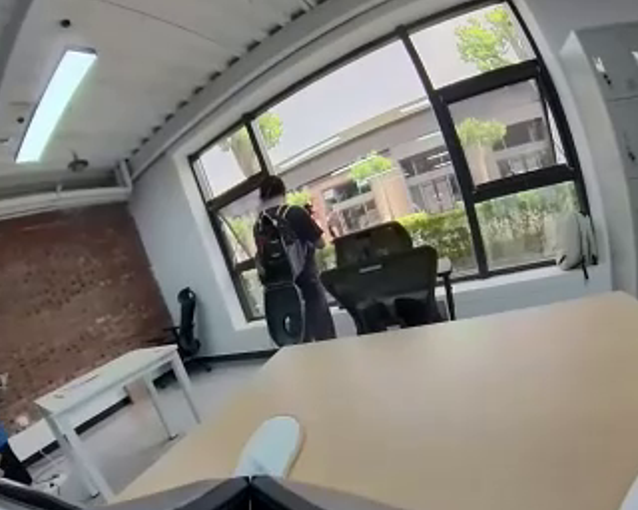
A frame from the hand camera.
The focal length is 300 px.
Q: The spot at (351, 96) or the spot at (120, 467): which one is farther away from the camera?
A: the spot at (351, 96)
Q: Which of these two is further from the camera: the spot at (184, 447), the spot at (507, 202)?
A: the spot at (507, 202)
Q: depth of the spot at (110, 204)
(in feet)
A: approx. 11ft
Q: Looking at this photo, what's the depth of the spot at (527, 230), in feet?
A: approx. 8ft
